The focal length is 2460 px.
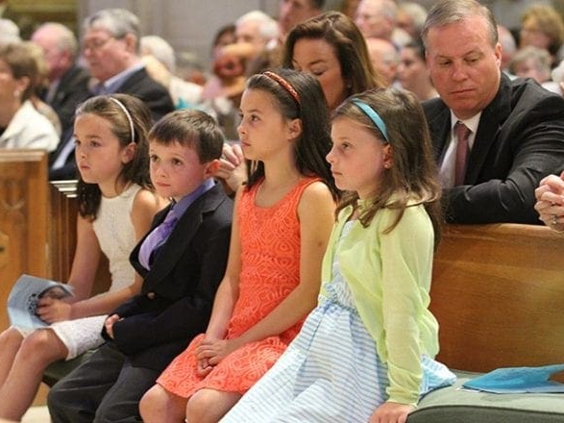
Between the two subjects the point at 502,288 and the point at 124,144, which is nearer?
the point at 502,288

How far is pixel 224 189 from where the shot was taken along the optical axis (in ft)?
28.8

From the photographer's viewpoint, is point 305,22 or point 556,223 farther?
point 305,22

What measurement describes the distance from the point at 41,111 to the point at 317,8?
11.6ft

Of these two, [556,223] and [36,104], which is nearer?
[556,223]

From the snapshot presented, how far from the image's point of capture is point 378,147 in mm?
7164

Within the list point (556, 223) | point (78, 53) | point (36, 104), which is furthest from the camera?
point (78, 53)

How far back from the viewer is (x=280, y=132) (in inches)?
307

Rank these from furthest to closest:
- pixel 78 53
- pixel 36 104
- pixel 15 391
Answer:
pixel 78 53 > pixel 36 104 > pixel 15 391

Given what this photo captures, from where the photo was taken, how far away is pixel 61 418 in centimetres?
852

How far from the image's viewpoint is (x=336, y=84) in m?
8.84

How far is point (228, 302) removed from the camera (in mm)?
8045

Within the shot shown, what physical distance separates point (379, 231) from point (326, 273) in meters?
0.32

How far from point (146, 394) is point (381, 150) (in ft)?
4.04

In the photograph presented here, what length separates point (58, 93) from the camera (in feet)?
54.7

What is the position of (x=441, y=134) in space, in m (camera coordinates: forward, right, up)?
(8.34, 0.54, 0.26)

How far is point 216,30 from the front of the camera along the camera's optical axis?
806 inches

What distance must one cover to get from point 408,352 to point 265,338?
0.94m

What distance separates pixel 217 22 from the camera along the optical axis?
2046cm

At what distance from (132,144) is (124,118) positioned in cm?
10

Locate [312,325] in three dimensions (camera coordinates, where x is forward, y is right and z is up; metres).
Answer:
(7.30, 0.09, -0.34)

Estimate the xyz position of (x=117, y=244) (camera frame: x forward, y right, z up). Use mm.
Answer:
(9227, -616, -124)

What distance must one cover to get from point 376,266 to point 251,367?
620 mm
